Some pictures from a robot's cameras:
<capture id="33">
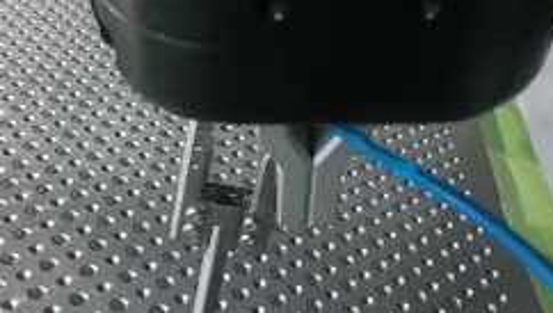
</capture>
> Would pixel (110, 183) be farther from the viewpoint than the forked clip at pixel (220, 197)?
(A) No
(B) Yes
B
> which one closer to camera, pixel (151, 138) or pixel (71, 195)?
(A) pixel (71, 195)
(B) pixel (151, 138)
A
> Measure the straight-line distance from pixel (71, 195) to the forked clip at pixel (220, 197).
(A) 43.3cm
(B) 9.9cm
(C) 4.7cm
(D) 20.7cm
D
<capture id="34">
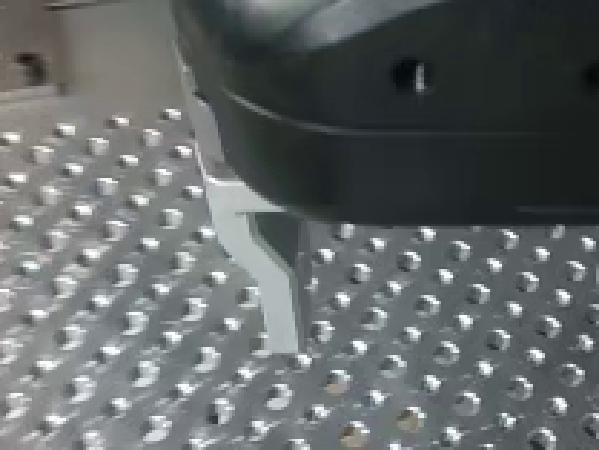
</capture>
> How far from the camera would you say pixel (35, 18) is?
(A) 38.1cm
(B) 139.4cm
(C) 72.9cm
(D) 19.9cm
A
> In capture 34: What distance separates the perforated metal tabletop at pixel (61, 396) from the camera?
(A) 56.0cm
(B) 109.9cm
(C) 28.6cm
C
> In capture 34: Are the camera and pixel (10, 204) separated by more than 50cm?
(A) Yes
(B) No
B
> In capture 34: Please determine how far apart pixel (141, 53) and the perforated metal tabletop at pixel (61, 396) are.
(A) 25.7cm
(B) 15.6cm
B
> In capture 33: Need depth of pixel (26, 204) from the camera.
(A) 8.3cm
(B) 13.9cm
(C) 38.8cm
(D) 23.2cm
C
